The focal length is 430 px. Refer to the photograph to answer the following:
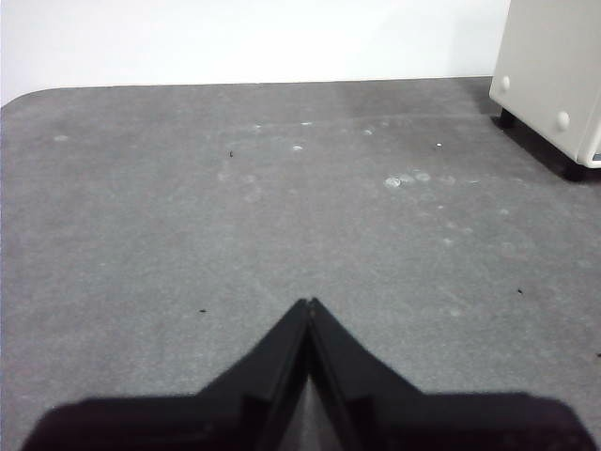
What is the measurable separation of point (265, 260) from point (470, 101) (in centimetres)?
45.7

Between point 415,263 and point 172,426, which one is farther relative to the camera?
point 415,263

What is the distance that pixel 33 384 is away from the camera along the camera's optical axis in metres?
0.238

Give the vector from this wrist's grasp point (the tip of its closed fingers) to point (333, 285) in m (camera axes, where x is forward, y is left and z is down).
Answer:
(0.180, -0.018, 0.012)

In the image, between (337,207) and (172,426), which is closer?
(172,426)

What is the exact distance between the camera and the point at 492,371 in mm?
243

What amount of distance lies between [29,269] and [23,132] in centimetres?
30.7

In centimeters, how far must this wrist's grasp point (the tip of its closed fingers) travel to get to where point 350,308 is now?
16.5

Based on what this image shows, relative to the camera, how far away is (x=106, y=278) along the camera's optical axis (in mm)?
310

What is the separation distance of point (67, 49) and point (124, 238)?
1.479 feet

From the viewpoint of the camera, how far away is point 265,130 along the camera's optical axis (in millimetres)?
542

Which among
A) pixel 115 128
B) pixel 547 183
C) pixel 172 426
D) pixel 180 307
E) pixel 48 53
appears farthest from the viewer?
pixel 48 53

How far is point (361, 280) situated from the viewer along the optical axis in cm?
30.7

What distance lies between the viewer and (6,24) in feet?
2.003

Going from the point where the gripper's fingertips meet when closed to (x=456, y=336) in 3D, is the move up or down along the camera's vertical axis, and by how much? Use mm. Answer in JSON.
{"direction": "down", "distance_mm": 39}

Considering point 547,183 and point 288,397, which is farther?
point 547,183

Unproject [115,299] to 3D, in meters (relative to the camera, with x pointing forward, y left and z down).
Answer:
(0.292, 0.131, 0.050)

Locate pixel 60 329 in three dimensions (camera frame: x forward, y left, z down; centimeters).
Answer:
(27.1, 15.6, 6.5)

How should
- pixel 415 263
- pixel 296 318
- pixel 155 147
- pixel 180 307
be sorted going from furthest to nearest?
pixel 155 147 → pixel 415 263 → pixel 180 307 → pixel 296 318

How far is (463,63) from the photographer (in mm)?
721

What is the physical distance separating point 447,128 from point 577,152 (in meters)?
0.169

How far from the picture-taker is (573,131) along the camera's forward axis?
0.405m

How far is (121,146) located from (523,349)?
0.456m

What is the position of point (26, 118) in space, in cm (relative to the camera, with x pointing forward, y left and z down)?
(57.7, 37.9, -14.5)

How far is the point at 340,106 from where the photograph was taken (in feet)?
2.007

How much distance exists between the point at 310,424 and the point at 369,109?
47.4 centimetres

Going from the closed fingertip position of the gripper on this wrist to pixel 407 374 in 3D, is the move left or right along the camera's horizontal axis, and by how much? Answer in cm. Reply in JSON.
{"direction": "right", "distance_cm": 5.5}
